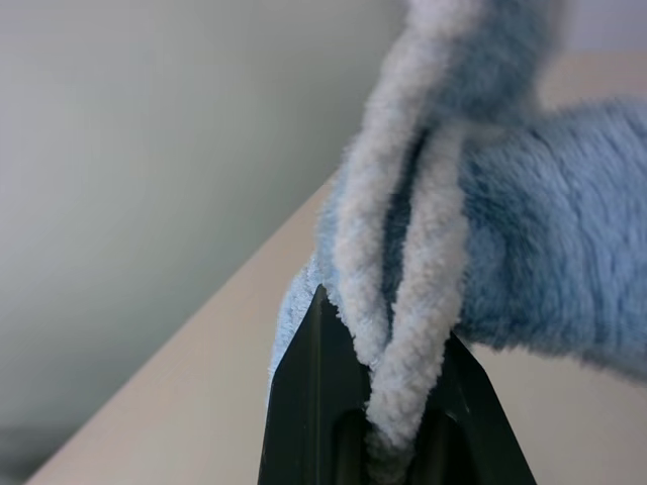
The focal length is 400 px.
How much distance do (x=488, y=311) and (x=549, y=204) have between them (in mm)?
21

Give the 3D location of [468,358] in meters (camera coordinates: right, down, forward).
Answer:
(0.024, 0.019, 0.064)

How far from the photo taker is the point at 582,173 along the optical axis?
66 mm

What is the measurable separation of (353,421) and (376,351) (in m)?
0.01

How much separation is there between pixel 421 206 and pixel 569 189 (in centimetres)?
2.7

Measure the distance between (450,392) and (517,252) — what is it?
0.03 meters

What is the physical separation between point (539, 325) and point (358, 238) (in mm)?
36

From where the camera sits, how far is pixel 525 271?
68 millimetres

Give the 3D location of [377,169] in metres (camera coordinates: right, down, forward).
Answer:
(0.009, -0.011, 0.062)

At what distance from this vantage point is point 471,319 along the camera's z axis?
0.07 meters

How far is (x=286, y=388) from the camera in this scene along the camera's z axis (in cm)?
6.1

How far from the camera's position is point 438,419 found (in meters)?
0.06

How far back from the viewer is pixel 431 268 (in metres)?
0.06

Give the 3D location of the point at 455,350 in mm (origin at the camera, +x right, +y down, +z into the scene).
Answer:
(22, 17, 64)

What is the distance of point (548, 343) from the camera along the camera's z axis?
7.0 centimetres

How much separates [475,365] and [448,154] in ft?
0.11

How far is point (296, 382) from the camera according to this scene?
6.1 centimetres

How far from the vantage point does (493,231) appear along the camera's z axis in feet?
0.23
